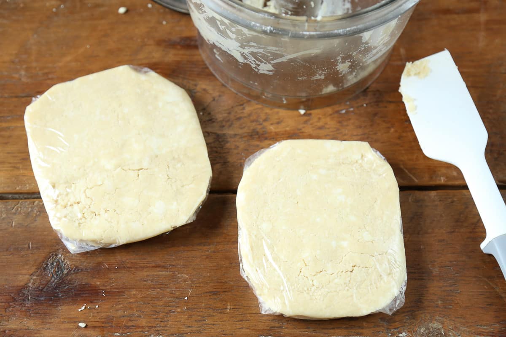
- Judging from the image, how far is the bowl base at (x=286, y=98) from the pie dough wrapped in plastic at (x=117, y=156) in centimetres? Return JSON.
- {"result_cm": 14.6}
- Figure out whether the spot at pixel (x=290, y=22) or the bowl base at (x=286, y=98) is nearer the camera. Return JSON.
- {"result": "spot at pixel (x=290, y=22)"}
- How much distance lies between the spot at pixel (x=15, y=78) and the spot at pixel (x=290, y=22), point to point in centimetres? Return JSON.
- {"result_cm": 24.6}
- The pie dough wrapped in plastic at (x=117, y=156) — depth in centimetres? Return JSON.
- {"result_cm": 51.8}
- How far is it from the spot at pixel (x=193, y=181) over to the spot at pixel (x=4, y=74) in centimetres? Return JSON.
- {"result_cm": 19.6}
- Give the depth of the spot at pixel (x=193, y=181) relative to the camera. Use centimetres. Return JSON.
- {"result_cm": 51.5}
